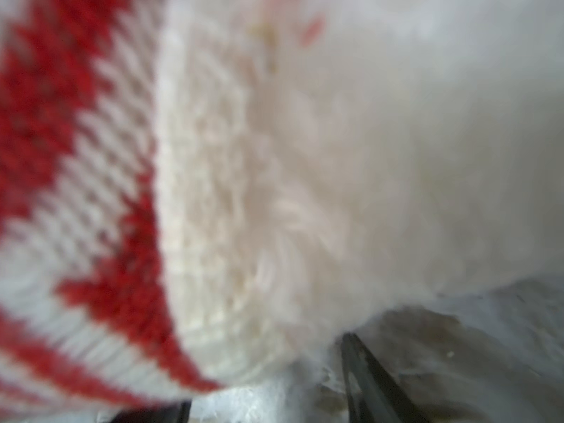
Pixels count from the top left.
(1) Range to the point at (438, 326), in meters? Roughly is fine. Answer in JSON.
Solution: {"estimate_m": 0.12}
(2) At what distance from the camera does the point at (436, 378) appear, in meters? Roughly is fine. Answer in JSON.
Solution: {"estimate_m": 0.11}
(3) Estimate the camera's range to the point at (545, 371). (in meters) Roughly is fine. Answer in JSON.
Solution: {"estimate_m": 0.10}
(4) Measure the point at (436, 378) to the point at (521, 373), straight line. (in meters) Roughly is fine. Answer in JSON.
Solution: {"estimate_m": 0.03}
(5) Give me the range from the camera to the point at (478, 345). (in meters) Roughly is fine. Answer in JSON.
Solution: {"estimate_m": 0.11}
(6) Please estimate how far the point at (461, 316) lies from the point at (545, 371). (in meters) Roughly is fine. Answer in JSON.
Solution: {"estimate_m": 0.03}
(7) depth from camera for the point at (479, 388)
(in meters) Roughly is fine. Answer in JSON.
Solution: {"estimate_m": 0.11}
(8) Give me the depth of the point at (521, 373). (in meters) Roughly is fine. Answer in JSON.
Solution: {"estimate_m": 0.11}
